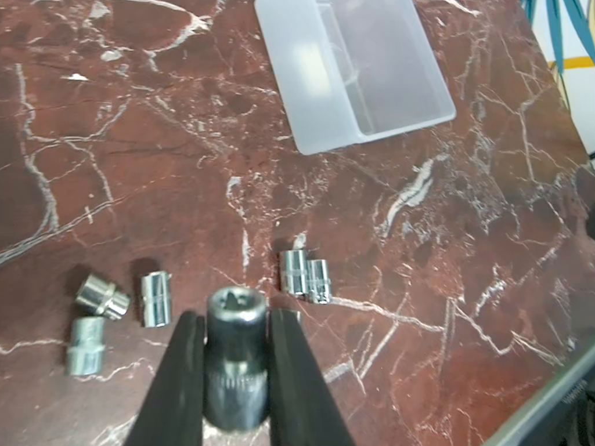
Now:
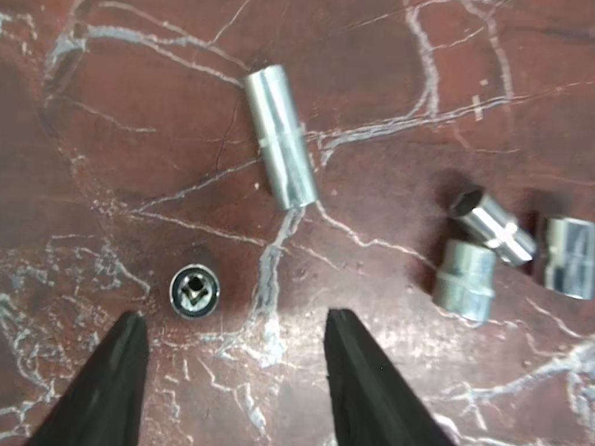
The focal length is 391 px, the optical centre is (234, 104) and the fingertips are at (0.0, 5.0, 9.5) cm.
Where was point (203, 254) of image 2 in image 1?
out of view
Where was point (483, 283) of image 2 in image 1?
[96, 343]
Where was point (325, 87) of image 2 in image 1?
out of view
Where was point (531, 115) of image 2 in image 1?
[128, 209]
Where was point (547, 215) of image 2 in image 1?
[141, 275]
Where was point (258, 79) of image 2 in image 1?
out of view
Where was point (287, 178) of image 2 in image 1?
out of view
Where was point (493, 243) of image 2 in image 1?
[100, 310]
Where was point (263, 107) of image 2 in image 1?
out of view
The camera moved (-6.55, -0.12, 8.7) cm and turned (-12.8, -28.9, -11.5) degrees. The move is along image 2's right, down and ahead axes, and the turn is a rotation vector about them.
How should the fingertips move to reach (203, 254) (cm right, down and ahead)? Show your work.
In image 1: out of view, so can't triangulate
Estimated depth ≈ 14.9 cm
Right of the camera ≈ -1.2 cm
Down from the camera ≈ 5.3 cm
From the fingertips = (right, down, depth) - fingertips = (-1.2, 5.3, 14.9) - (0.0, 5.0, 9.5) = (-1.2, 0.3, 5.4) cm
Would closing now pinch that exact spot? no
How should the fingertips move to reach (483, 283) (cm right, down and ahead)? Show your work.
In image 1: (96, 343)
Lens distortion: small
Corrected for the turn = (96, 343) rotated by (12.8, 28.9, 11.5) degrees = (272, 216)
Shift in x = 272 - 483 = -211 px
Pixels from centre = 272 - 234 = 38 px
Depth = (focal length * move right - pixels from centre * move ahead) / shift = (391 * (-6.55) - 38 * 8.7) / (-211) = (-2561.05 - 330.6) / (-211) = -2891.65 / (-211) = 13.7 cm
Right of the camera ≈ 8.8 cm
Down from the camera ≈ 5.9 cm
From the fingertips = (right, down, depth) - fingertips = (8.8, 5.9, 13.7) - (0.0, 5.0, 9.5) = (8.8, 0.9, 4.2) cm
Would closing now pinch that exact spot? no
